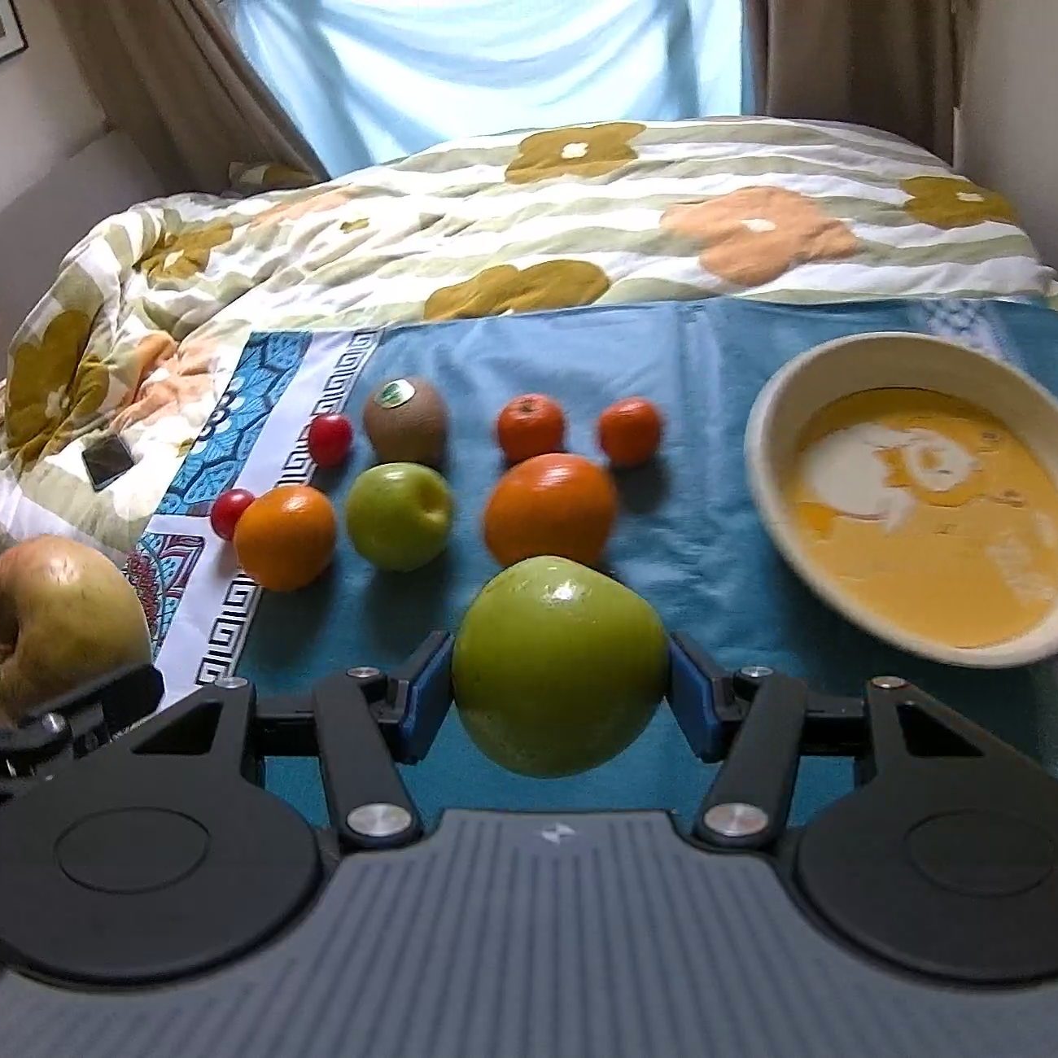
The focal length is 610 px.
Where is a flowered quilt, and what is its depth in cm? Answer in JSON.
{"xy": [739, 207], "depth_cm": 83.6}
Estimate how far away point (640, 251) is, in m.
0.80
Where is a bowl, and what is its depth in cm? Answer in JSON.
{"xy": [838, 369], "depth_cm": 30.3}
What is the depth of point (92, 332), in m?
0.83
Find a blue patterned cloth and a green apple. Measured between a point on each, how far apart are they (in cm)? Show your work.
Blue patterned cloth: at (702, 585), depth ≈ 26.5 cm
Green apple: at (562, 655), depth ≈ 11.8 cm
Difference across the image ≈ 6.5 cm
Depth difference = 26.5 - 11.8 = 14.7 cm
Straight-line distance = sqrt(difference across the image^2 + depth difference^2) = sqrt(6.5^2 + 14.7^2) = 16.1 cm
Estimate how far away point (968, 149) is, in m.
0.99
